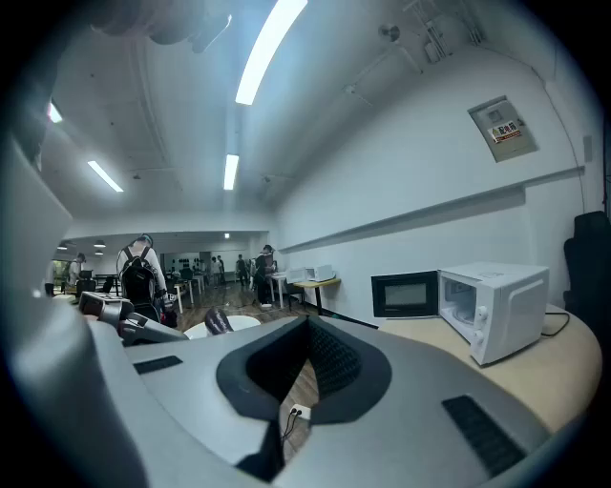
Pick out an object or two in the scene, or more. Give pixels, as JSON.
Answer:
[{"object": "microwave", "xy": [492, 306]}]

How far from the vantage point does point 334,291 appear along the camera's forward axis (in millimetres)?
2528

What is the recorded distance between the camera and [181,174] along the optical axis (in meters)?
2.685

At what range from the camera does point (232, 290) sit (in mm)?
5157

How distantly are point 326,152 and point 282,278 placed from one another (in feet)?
9.173

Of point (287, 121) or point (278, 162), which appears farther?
point (278, 162)

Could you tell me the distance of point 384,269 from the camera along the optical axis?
5.547 ft

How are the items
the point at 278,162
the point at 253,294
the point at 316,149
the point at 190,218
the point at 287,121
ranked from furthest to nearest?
the point at 253,294 → the point at 190,218 → the point at 278,162 → the point at 316,149 → the point at 287,121

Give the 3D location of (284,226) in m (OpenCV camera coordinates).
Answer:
(-0.667, -0.529, 4.001)

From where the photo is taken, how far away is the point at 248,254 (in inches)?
226.29

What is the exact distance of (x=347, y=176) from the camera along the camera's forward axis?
193.7 cm

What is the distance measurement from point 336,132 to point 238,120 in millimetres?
1600

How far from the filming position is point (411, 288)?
645 millimetres

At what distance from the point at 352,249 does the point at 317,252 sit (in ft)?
3.052

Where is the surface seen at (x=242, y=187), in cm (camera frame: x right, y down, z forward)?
(-179.7, -161.0, 364.5)

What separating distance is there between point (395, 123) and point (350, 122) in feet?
2.593

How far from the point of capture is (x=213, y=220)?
3.926 meters

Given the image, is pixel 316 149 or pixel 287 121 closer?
pixel 287 121
